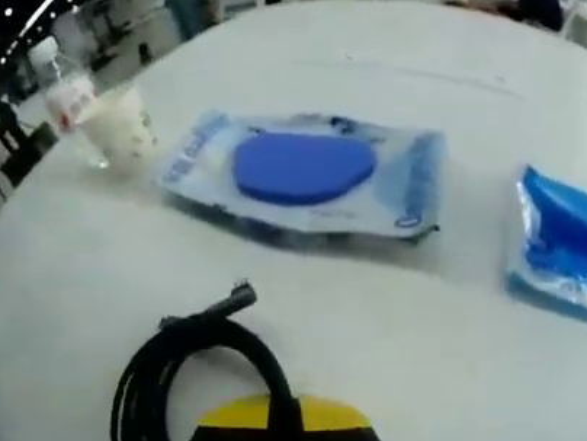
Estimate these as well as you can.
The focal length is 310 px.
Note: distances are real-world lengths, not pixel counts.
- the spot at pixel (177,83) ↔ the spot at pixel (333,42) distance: 26 cm.
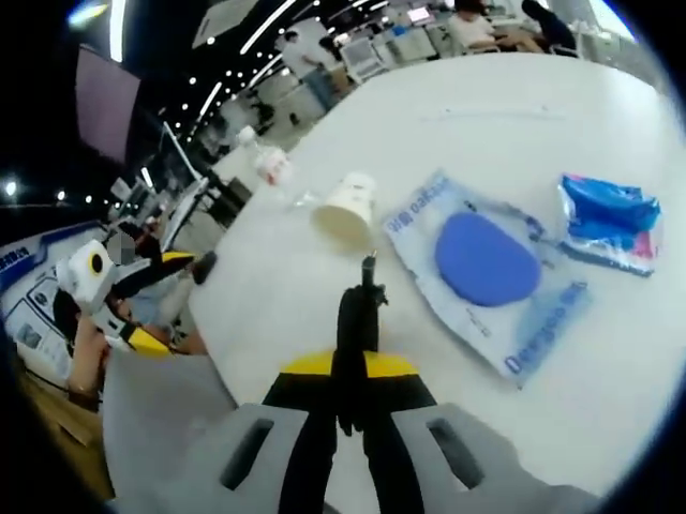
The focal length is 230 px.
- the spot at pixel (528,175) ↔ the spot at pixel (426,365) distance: 23 cm.
